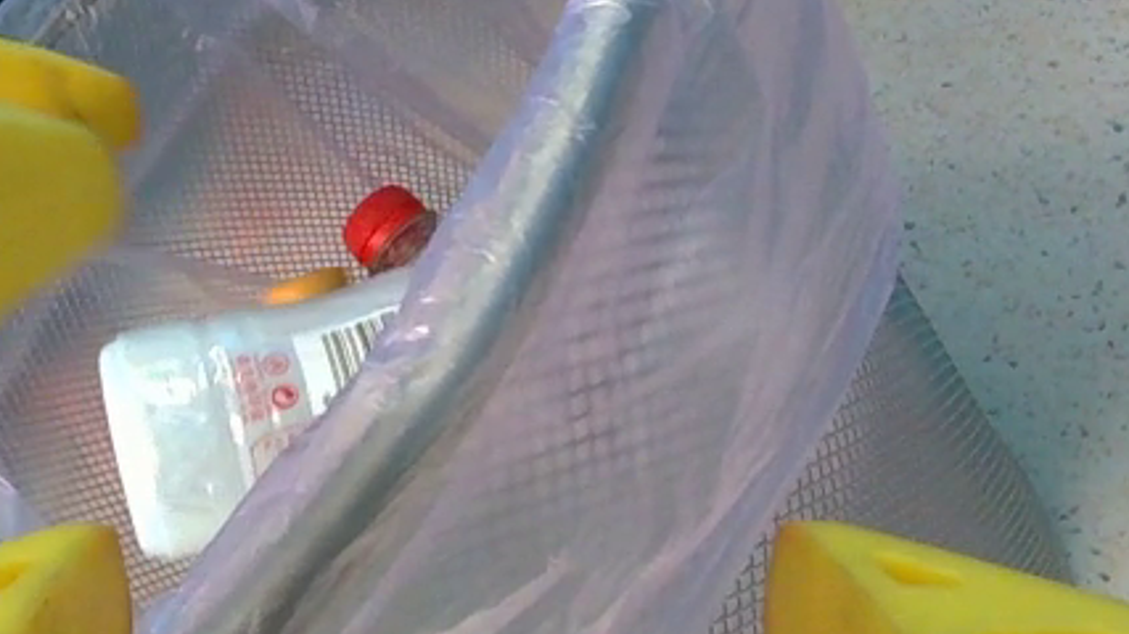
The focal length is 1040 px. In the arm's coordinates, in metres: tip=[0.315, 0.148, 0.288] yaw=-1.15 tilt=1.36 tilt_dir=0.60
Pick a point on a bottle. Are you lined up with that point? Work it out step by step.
Bottle: pixel (228, 405)
Spot straight below the gripper: below the image
Error right in the image ≈ -0.104 m
Error up in the image ≈ 0.097 m
Image right, in the arm's axes = (cos(yaw), sin(yaw)) = (cos(-1.15), sin(-1.15)) = (0.408, -0.913)
Image up, in the arm's axes = (-sin(yaw), cos(yaw)) = (0.913, 0.408)
Move = error right × image right + error up × image up = -0.104 × (0.408, -0.913) + 0.097 × (0.913, 0.408) = (0.046, 0.135) m
New position = tip + move = (0.315, 0.148) + (0.046, 0.135) = (0.361, 0.283) m
Distance to move = √(0.046² + 0.135²) = 0.143 m
Lined up (within 0.02 m)? 0.143 ≥ 0.02, so no
